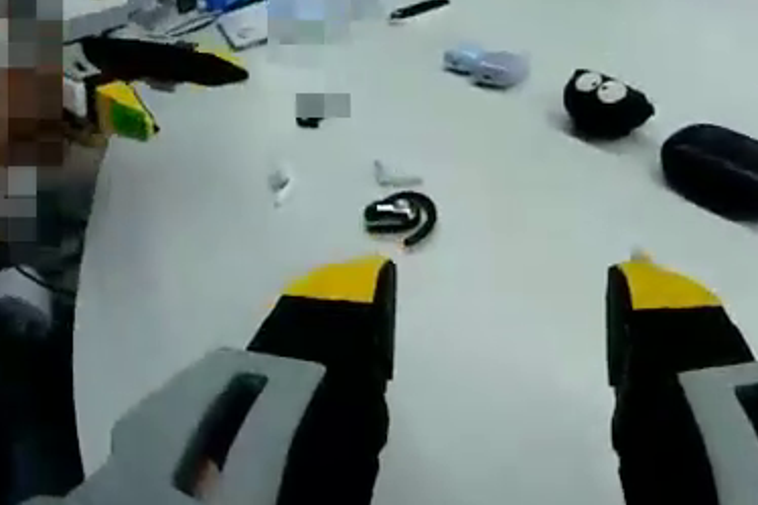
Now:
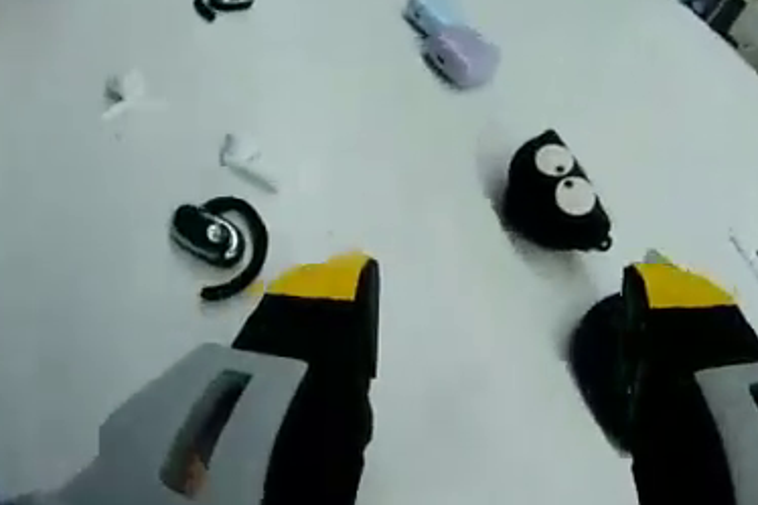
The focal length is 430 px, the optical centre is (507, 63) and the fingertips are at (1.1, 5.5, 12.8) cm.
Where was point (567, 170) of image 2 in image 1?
[599, 81]
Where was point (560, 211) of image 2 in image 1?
[606, 104]
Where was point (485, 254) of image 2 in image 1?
[573, 156]
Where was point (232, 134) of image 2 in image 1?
[377, 161]
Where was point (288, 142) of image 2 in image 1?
[414, 155]
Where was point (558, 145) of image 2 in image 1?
[587, 73]
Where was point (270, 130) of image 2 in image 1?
[398, 153]
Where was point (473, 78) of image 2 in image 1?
[514, 76]
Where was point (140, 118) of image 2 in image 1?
[302, 189]
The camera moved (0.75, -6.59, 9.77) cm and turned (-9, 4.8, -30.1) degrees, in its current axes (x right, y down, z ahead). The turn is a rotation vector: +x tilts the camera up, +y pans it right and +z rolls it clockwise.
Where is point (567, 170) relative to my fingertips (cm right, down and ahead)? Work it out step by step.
Match in image 1: (599, 81)
Lens distortion: small
Without the rotation = (599, 81) rotated by (9, -4.8, 30.1) degrees = (559, 51)
Disparity in y = 51 - 170 = -119 px
Pixels from centre = 51 - 63 = -12 px
Depth = (focal length × move down - pixels from centre × move ahead) / disparity = (430 × (-6.59) - (-12) × 9.77) / (-119) = (-2833.7 - (-117.24)) / (-119) = -2716.46 / (-119) = 22.8 cm
Right of the camera ≈ 3.3 cm
Down from the camera ≈ 5.9 cm
From the fingertips = (right, down, depth) - fingertips = (3.3, 5.9, 22.8) - (1.1, 5.5, 12.8) = (2.2, 0.4, 10.0) cm
If I closed now, would that point be between the fingertips? no
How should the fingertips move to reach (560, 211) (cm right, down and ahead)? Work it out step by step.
Match in image 1: (606, 104)
Lens distortion: small
Without the rotation = (606, 104) rotated by (9, -4.8, 30.1) degrees = (554, 73)
Disparity in y = 73 - 211 = -138 px
Pixels from centre = 73 - 63 = 10 px
Depth = (focal length × move down - pixels from centre × move ahead) / disparity = (430 × (-6.59) - 10 × 9.77) / (-138) = (-2833.7 - 97.7) / (-138) = -2931.4 / (-138) = 21.2 cm
Right of the camera ≈ 2.8 cm
Down from the camera ≈ 7.7 cm
From the fingertips = (right, down, depth) - fingertips = (2.8, 7.7, 21.2) - (1.1, 5.5, 12.8) = (1.7, 2.2, 8.4) cm
If I closed now, would that point be between the fingertips? no
